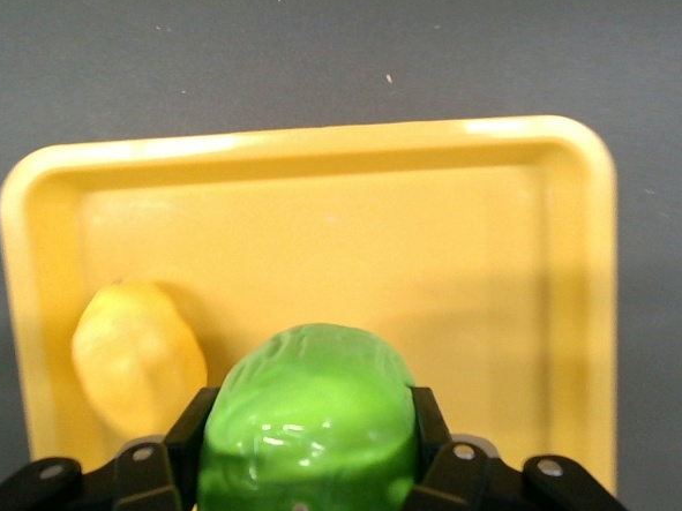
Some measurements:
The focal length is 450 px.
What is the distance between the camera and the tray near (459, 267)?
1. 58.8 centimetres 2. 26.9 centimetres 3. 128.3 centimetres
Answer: 2
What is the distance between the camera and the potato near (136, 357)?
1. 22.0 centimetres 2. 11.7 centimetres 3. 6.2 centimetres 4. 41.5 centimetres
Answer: 1
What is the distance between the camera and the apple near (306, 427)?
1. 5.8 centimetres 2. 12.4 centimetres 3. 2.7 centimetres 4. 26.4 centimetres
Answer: 2
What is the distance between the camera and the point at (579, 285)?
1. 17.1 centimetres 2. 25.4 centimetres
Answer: 2
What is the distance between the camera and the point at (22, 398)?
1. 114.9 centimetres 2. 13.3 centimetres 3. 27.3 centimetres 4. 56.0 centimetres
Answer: 3
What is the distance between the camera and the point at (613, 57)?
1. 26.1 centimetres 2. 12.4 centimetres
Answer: 1
